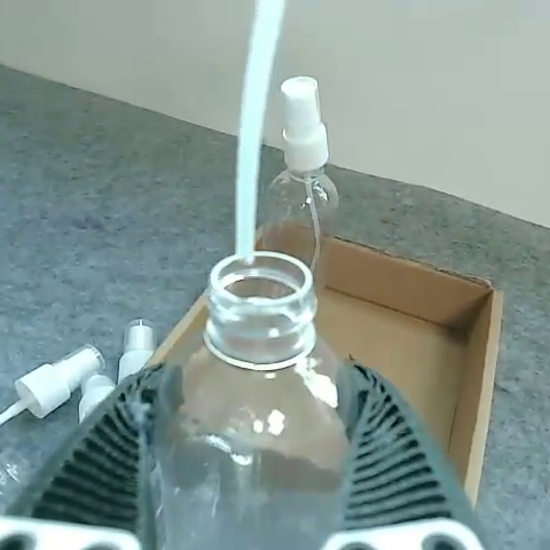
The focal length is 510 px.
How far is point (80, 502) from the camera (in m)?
0.080
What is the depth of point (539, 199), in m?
0.438
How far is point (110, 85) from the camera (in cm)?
57.5
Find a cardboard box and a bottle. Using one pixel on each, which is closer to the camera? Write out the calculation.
Cardboard box: at (421, 323), depth ≈ 33.5 cm
Bottle: at (251, 446), depth ≈ 10.5 cm
Compare the depths: 10.5 < 33.5
Answer: bottle
